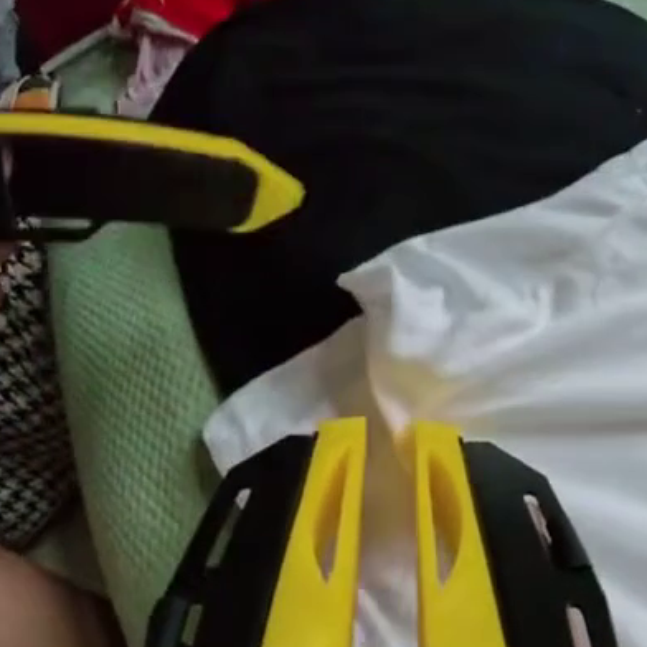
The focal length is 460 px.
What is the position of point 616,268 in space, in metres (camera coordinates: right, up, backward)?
(0.120, 0.029, -0.170)

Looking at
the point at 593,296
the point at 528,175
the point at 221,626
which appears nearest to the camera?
the point at 221,626

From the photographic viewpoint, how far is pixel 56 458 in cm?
72.2

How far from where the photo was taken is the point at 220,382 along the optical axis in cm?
22.2

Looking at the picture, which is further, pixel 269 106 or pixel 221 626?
pixel 269 106

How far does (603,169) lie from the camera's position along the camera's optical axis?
0.201 metres

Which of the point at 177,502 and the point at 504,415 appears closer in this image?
the point at 504,415

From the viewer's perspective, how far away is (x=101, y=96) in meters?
0.503

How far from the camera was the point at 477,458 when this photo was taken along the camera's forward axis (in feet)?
0.311

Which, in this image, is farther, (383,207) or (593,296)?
(383,207)

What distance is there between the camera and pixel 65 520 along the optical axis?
81.2 cm

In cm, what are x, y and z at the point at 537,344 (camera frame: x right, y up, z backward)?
(7.8, -0.5, -15.9)

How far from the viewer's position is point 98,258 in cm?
31.3

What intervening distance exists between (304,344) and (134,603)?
0.145 m

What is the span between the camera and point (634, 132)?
0.210m

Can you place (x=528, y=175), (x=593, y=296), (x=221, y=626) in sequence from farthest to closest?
(x=528, y=175)
(x=593, y=296)
(x=221, y=626)

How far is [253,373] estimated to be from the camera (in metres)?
0.212

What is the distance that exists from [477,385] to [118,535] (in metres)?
0.184

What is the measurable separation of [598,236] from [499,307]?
0.203ft

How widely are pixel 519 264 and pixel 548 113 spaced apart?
10.2cm

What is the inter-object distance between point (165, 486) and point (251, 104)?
21.7 centimetres

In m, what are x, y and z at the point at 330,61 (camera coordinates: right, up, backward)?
(0.000, 0.158, -0.263)

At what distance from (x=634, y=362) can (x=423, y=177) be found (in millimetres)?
125
